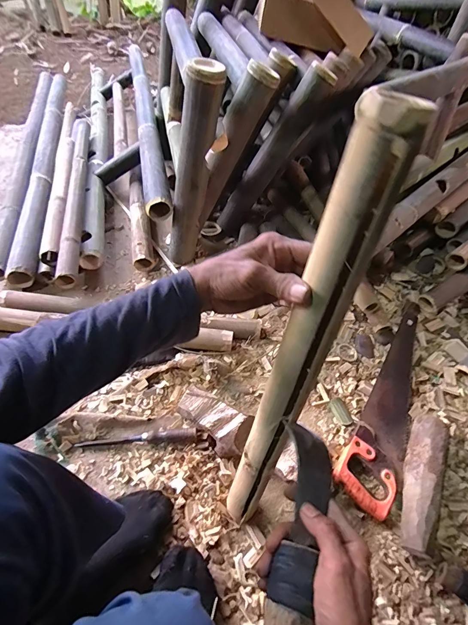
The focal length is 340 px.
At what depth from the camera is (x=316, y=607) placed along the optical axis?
297mm

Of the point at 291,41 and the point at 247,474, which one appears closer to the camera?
the point at 247,474

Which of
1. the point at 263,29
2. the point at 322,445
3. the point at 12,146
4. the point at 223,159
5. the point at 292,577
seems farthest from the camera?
the point at 12,146

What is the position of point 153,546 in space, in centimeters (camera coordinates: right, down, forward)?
(-13.5, 39.2, 56.4)

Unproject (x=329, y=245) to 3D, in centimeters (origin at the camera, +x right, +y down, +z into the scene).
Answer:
(8.3, -5.8, 29.3)

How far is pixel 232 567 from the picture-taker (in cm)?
56.8

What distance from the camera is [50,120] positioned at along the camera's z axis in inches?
57.05

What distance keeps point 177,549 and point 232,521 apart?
0.106 meters

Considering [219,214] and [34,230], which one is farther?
[219,214]

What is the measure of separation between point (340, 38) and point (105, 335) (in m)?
1.085

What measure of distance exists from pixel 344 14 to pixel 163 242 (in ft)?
2.616

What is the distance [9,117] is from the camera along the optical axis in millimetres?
1920

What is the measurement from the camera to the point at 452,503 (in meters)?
0.638

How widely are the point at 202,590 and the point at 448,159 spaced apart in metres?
1.259

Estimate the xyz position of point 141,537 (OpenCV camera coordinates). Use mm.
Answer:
(-153, 372, 554)

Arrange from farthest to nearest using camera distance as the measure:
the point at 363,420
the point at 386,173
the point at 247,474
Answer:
the point at 363,420
the point at 247,474
the point at 386,173

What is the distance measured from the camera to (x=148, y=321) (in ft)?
1.127

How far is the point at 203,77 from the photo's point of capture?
0.643 m

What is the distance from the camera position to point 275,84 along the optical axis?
2.459 ft

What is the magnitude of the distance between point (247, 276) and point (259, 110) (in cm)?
63.9

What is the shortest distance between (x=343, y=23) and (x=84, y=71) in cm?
207.6

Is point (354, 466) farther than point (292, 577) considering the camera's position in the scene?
Yes

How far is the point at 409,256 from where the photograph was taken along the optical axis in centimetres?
102.5
